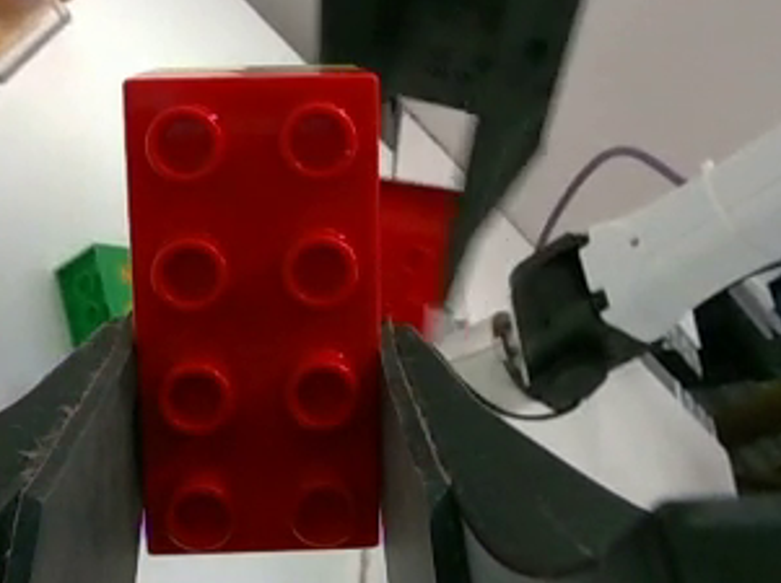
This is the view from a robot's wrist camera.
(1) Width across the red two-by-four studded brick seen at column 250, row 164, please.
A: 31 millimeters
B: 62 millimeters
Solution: A
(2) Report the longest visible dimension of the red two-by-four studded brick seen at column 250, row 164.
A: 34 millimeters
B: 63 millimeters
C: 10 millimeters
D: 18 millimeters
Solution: B
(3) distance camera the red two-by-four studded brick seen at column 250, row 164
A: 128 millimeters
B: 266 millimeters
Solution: A
